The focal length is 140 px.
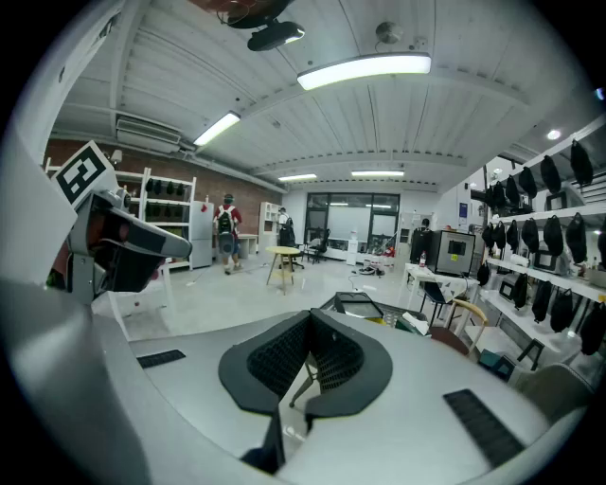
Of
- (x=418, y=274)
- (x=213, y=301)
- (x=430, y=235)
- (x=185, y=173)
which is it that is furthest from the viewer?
(x=185, y=173)

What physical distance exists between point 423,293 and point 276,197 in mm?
5720

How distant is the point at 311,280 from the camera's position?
2951 millimetres

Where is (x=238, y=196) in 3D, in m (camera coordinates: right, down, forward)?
(-2.211, -1.399, 4.085)

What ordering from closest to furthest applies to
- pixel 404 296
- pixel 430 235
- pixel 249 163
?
pixel 430 235
pixel 404 296
pixel 249 163

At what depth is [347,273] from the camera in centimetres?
362.1

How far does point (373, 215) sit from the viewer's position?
15.134 feet

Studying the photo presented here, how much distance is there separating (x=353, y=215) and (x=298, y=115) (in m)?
3.756

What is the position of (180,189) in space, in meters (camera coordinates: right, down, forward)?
(-2.564, -1.026, 2.188)

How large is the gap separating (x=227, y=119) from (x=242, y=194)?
300.2 cm

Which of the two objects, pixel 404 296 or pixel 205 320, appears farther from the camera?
pixel 404 296

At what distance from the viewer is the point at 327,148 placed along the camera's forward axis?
2.793m

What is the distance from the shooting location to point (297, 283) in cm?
273.9

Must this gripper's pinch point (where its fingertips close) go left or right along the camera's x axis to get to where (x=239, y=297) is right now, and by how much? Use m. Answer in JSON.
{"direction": "left", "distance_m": 1.034}

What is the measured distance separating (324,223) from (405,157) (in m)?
3.559

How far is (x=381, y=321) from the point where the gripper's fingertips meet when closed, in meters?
0.716

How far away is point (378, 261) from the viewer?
13.561 ft

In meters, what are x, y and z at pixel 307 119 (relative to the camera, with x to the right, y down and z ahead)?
(-0.029, -2.006, 1.939)

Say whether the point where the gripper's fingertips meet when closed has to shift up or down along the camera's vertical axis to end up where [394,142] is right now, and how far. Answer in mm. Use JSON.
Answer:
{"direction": "up", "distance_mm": 1914}

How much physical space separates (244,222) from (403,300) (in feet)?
15.521

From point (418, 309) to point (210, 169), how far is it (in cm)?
549.9

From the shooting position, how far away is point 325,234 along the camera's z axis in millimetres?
4945

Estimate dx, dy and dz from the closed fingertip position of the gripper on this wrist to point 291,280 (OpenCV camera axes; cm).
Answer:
(-35.8, 75.8, 274.5)

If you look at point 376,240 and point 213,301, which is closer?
point 213,301

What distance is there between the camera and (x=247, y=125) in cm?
205.5

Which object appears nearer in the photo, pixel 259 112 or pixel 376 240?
pixel 259 112

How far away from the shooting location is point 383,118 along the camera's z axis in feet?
5.313
